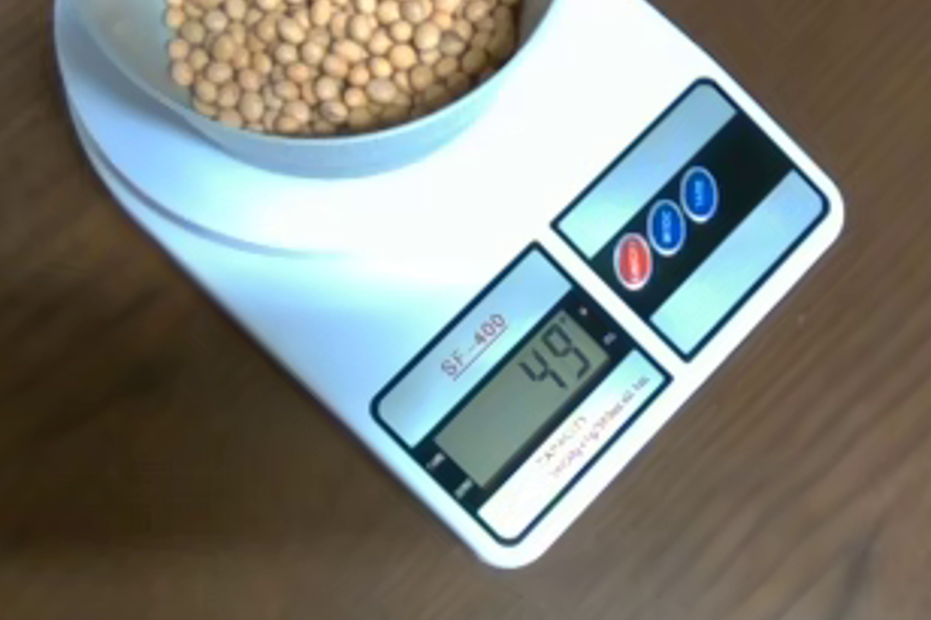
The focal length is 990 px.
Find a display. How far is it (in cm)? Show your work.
Position in the image: (557, 361)
Endpoints: (458, 465), (586, 332)
Size in the image = √((586 − 458)² + (465 − 332)²) = 185 px
Real size ≈ 5.1 cm
Depth = focal length × real size ÷ size in the image = 990 × 5.1 ÷ 185 = 27.3 cm
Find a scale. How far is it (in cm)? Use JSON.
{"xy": [506, 294], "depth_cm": 27.2}
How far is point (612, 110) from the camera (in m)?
0.283
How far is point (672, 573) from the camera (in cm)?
28.1
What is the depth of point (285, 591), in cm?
27.4
